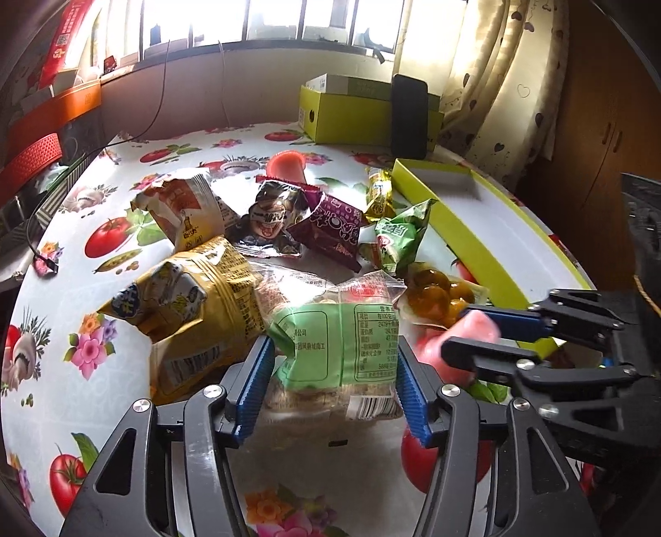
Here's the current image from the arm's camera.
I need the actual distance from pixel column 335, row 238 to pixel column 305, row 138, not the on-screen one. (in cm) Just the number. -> 34.0
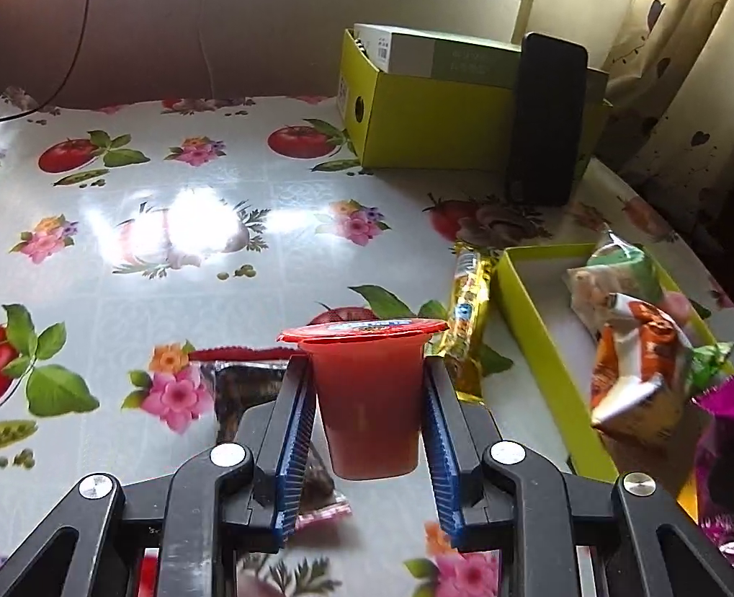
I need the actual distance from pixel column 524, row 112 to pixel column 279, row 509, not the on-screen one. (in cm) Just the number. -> 37.8
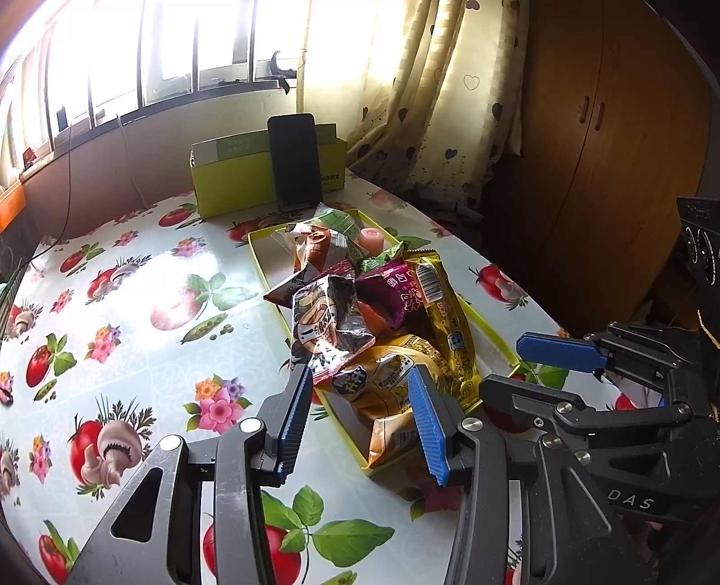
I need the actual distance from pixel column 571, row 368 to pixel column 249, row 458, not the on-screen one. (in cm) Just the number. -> 16.7
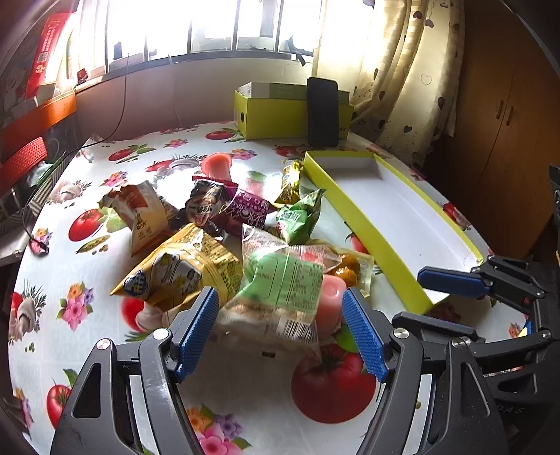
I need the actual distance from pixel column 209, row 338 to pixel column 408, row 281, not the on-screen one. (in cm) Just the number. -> 18.1
